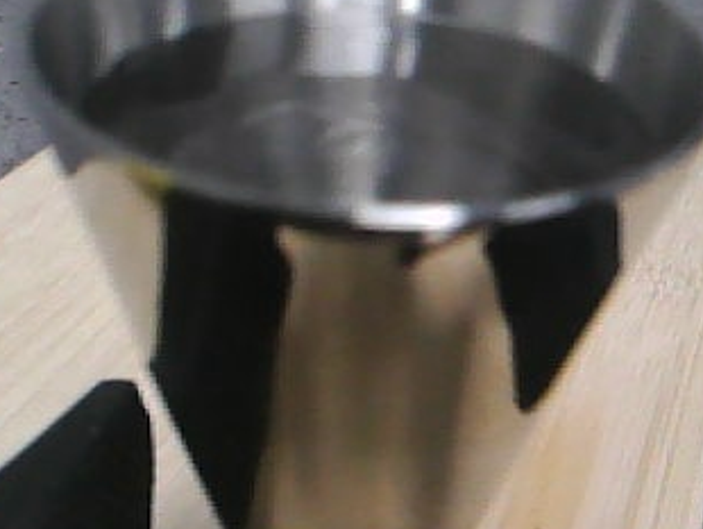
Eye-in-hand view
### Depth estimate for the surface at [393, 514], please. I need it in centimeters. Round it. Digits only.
8

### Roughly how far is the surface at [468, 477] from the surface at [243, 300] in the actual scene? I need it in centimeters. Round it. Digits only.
3

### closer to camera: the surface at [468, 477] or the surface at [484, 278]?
surface at [484, 278]

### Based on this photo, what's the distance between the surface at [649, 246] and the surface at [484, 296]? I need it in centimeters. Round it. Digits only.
20

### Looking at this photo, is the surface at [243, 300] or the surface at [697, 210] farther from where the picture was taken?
surface at [697, 210]

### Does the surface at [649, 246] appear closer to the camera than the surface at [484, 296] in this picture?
Nope.

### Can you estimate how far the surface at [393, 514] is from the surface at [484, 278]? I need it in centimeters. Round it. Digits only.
3

